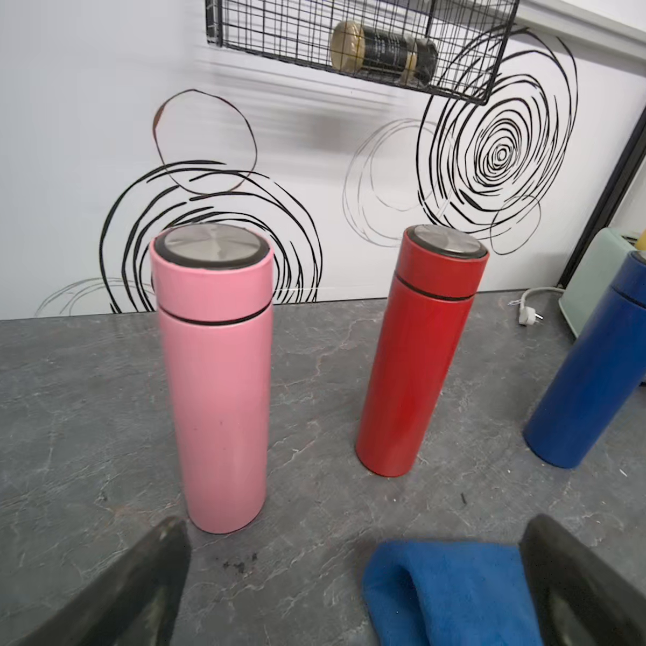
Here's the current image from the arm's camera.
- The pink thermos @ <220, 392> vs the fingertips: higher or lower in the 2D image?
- In the 2D image, the pink thermos @ <220, 392> appears higher than the fingertips.
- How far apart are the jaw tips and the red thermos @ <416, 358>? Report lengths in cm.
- Distance is 19.6 cm.
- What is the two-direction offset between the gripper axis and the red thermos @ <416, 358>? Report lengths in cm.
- The alignment correction needed for the red thermos @ <416, 358> in the gripper's frame is 4.9 cm to the right and 6.1 cm down.
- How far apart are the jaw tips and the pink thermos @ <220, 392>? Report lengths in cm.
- Distance is 14.3 cm.
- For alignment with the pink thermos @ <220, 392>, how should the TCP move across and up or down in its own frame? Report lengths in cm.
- Go 7.9 cm to the left and 4.1 cm down.
